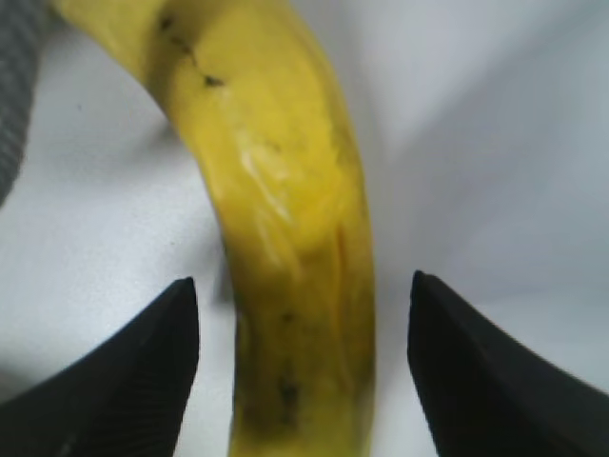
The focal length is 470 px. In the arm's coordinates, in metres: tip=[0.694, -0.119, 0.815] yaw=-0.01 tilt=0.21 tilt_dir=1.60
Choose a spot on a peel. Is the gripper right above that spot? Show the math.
Peel: at (285, 190)
Spot straight below the gripper: (302, 309)
Gap right in the picture: about -0.003 m
Gap up in the picture: about 0.036 m
Picture right, in the arm's axes = (cos(yaw), sin(yaw)) = (cos(-0.01), sin(-0.01)) = (1.000, -0.010)
Picture up, in the arm's axes = (-sin(yaw), cos(yaw)) = (0.010, 1.000)
Move = gap right * picture right + gap up * picture up = -0.003 * (1.000, -0.010) + 0.036 * (0.010, 1.000) = (-0.003, 0.036) m
New position = tip + move = (0.694, -0.119) + (-0.003, 0.036) = (0.691, -0.083) m
Length of the move = sqrt((-0.003)^2 + 0.036^2) = 0.036 m
Lined up (within 0.02 m)? 0.036 >= 0.02, so no
